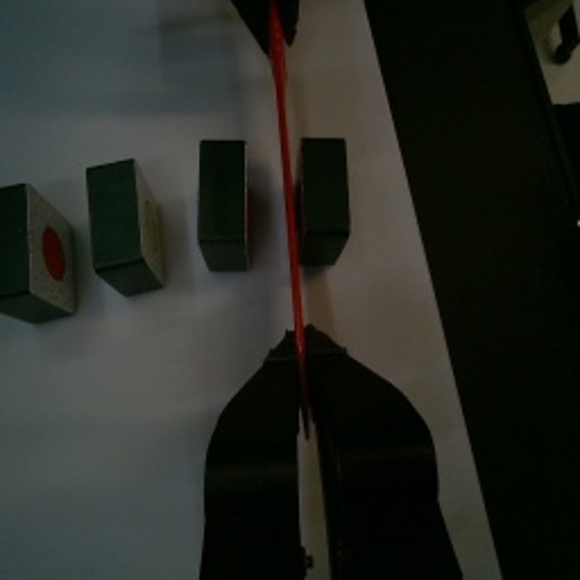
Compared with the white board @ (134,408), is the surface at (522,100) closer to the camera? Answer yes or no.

No

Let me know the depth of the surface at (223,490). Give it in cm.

Its depth is about 7.1 centimetres.

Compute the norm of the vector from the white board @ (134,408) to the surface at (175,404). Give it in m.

They're about 0.020 metres apart.

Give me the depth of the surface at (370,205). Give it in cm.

Its depth is about 19.1 centimetres.

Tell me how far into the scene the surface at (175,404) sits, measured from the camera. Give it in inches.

Close to 6.7 inches.

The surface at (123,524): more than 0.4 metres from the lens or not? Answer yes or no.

No

